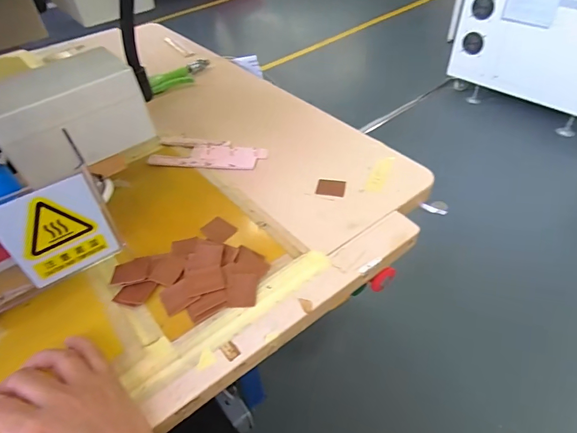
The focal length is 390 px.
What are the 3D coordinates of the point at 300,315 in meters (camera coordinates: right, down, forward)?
(0.012, 0.104, 0.404)

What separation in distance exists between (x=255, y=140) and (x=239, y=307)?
1.022 ft

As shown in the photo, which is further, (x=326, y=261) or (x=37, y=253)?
(x=326, y=261)

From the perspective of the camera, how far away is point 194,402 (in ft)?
1.17

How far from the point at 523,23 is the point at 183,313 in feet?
6.95

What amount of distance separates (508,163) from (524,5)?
83.5cm

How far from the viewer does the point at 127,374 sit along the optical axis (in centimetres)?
35.5

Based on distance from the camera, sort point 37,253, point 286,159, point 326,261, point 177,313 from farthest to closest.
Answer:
point 286,159, point 326,261, point 177,313, point 37,253

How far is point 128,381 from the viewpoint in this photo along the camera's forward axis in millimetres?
351

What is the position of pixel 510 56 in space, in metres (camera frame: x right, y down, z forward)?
(1.092, -0.787, 1.939)

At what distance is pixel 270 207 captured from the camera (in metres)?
0.52

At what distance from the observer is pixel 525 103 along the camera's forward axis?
2.04m

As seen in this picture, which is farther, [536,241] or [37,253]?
[536,241]

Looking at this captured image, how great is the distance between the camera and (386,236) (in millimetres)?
479

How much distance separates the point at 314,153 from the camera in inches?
23.73

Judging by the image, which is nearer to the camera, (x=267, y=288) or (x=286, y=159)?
(x=267, y=288)

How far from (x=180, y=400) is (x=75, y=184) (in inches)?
8.34

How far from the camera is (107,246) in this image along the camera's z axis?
37.8 cm

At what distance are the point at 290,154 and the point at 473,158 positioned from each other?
2104 mm

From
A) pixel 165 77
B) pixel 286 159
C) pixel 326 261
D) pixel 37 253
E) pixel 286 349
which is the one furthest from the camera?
pixel 286 349

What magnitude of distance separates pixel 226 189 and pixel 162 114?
0.803ft

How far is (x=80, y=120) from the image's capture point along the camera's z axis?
0.38 metres

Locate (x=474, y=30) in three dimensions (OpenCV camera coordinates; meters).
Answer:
(0.934, -0.938, 1.980)
